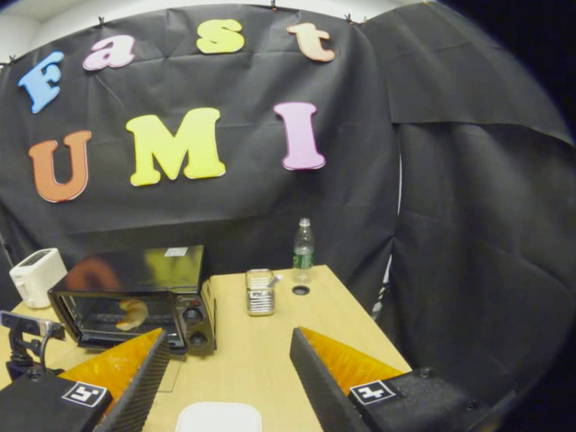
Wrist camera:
Now determine: the point at <189, 285> or the point at <321, 131>, which is farther from the camera? For the point at <189, 285> versus the point at <321, 131>, the deeper object is the point at <321, 131>.
So how far away from us is the point at <241, 157> in this picture? From the look of it, the point at <241, 157> is 0.874 m from the camera.
distance from the point at <414, 307> to the point at <189, 285>? A straight line from the point at <414, 307> to the point at <189, 285> would be 1.028 m long.
Is the point at <284, 129> out past 2 m from the camera? True or false? false
From the camera, how far is the point at <301, 294>? From where the picture was taken, the point at <301, 294> is about 0.711 m away.
which one closer to camera, the point at <414, 307> or the point at <116, 140>? The nearer to the camera, of the point at <414, 307> and the point at <116, 140>, is the point at <116, 140>.
In three-dimensional space, how far apart are the point at <116, 140> and the point at <321, 131>? Taking depth into account, the point at <116, 140> and the point at <321, 131> are 0.799 m apart.
How far apart, point to point, are the point at <301, 294> and the point at <284, 129>? In the real scene, the point at <301, 294> and the point at <284, 129> are separated by 0.676 m, point to point.
